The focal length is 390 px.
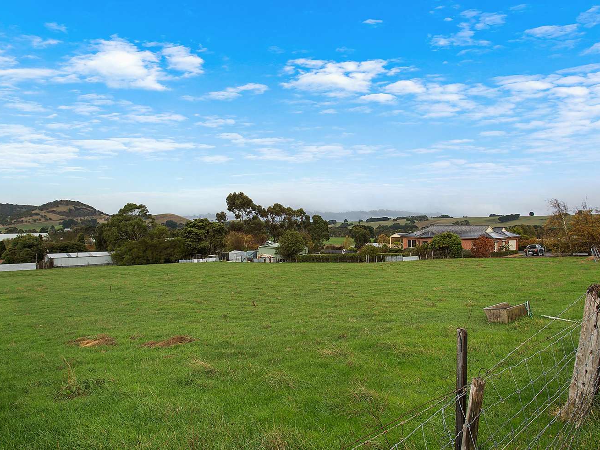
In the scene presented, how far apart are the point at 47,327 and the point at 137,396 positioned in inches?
376

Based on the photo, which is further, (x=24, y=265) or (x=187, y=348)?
(x=24, y=265)

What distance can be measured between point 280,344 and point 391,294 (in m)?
9.77

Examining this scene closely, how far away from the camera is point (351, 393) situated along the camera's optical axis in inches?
241

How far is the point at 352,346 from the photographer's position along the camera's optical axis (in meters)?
9.05

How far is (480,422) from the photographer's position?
4991mm

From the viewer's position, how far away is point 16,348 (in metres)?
10.9

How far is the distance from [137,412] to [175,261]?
5991 centimetres

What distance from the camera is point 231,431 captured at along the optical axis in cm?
520

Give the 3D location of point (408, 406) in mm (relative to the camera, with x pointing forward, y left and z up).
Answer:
(5636, -1582, -2643)

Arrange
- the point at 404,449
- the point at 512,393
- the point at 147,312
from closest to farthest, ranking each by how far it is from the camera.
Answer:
1. the point at 404,449
2. the point at 512,393
3. the point at 147,312

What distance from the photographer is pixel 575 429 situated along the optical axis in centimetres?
433

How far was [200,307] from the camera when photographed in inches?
671

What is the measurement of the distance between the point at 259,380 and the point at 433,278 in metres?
19.1

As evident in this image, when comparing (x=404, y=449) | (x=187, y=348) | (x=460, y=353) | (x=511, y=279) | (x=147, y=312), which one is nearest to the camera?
(x=460, y=353)

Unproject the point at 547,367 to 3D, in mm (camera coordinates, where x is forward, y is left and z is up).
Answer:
(6709, -4307, -2484)

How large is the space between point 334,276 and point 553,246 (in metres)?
24.9

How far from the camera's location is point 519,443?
442cm

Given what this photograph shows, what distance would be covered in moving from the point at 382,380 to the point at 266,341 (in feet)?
13.7

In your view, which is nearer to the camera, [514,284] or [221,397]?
[221,397]

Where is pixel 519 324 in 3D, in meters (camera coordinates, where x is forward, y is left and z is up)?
(10.11, -5.74, -2.61)

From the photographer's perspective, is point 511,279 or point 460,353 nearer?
point 460,353

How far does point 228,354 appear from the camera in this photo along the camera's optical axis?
30.4ft
